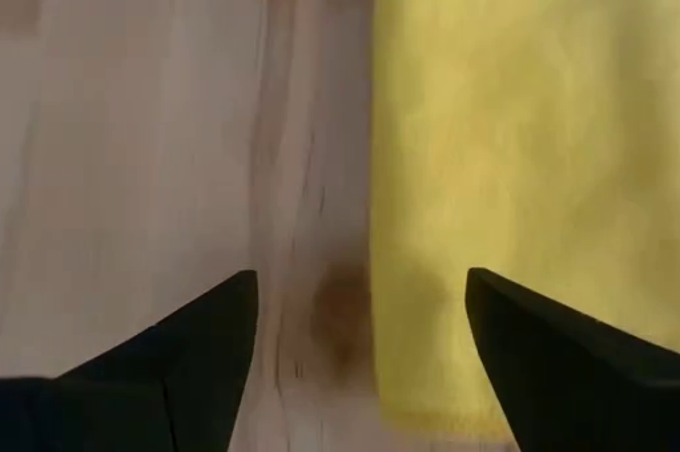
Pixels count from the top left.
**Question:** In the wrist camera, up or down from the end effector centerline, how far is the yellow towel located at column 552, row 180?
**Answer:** Up: 0.019 meters.

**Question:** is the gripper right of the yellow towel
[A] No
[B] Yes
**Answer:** A

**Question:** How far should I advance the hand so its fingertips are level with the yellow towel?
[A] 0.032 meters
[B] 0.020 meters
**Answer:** A

